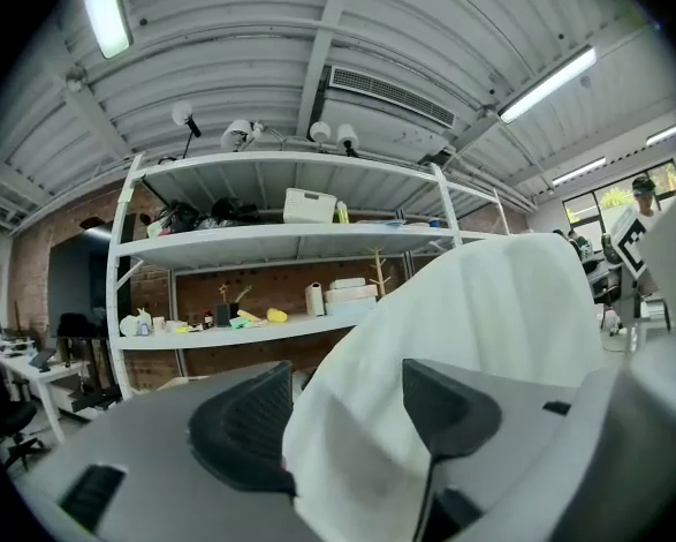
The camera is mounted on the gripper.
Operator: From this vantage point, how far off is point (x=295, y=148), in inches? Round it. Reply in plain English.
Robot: It's roughly 56 inches from the lens.
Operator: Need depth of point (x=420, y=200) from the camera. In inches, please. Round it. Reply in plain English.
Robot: Its depth is about 55 inches.
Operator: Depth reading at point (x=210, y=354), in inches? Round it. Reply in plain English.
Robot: Depth: 41 inches.
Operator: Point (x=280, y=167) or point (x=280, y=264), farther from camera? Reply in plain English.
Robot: Point (x=280, y=264) is farther.
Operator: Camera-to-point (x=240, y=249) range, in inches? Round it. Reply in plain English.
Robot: Estimated at 33 inches.
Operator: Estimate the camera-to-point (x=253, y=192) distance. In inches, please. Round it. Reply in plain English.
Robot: Estimated at 41 inches.
